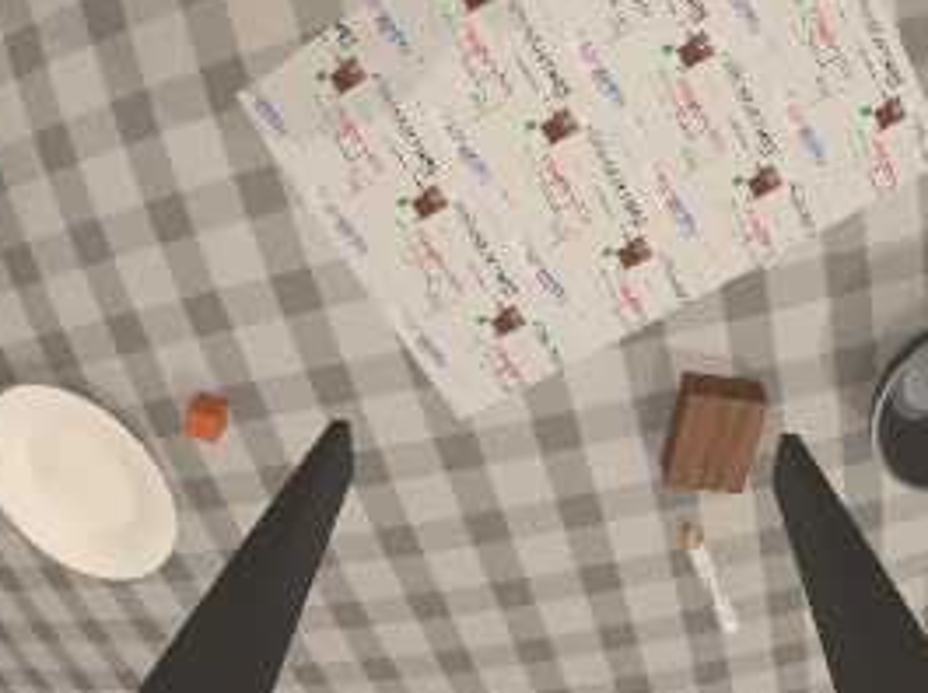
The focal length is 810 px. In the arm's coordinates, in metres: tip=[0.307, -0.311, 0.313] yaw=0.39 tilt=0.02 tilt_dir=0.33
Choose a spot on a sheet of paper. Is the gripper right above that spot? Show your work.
Sheet of paper: at (604, 103)
Going straight down, the gripper lands at: (559, 114)
Error right in the picture ≈ 0.021 m
Error up in the picture ≈ 0.006 m
Picture right, in the arm's axes = (cos(yaw), sin(yaw)) = (cos(0.39), sin(0.39)) = (0.925, 0.380)
Picture up, in the arm's axes = (-sin(yaw), cos(yaw)) = (-0.380, 0.925)
Move = error right × picture right + error up × picture up = 0.021 × (0.925, 0.380) + 0.006 × (-0.380, 0.925) = (0.017, 0.014) m
Target = tip + move = (0.307, -0.311) + (0.017, 0.014) = (0.324, -0.297) m
Length of the move = √(0.017² + 0.014²) = 0.022 m
Lined up (within 0.02 m)? 0.022 ≥ 0.02, so no
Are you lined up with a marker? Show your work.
Marker: at (712, 582)
Going straight down, the gripper lands at: (559, 114)
Error right in the picture ≈ 0.101 m
Error up in the picture ≈ -0.278 m
Picture right, in the arm's axes = (cos(yaw), sin(yaw)) = (cos(0.39), sin(0.39)) = (0.925, 0.380)
Picture up, in the arm's axes = (-sin(yaw), cos(yaw)) = (-0.380, 0.925)
Move = error right × picture right + error up × picture up = 0.101 × (0.925, 0.380) + (-0.278) × (-0.380, 0.925) = (0.199, -0.219) m
Target = tip + move = (0.307, -0.311) + (0.199, -0.219) = (0.506, -0.530) m
Length of the move = √(0.199² + (-0.219)²) = 0.296 m
Lined up (within 0.02 m)? 0.296 ≥ 0.02, so no
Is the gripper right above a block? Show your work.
Block: at (712, 432)
Going straight down, the gripper lands at: (559, 114)
Error right in the picture ≈ 0.084 m
Error up in the picture ≈ -0.159 m
Picture right, in the arm's axes = (cos(yaw), sin(yaw)) = (cos(0.39), sin(0.39)) = (0.925, 0.380)
Picture up, in the arm's axes = (-sin(yaw), cos(yaw)) = (-0.380, 0.925)
Move = error right × picture right + error up × picture up = 0.084 × (0.925, 0.380) + (-0.159) × (-0.380, 0.925) = (0.138, -0.115) m
Target = tip + move = (0.307, -0.311) + (0.138, -0.115) = (0.445, -0.426) m
Length of the move = √(0.138² + (-0.115)²) = 0.180 m
Lined up (within 0.02 m)? 0.180 ≥ 0.02, so no
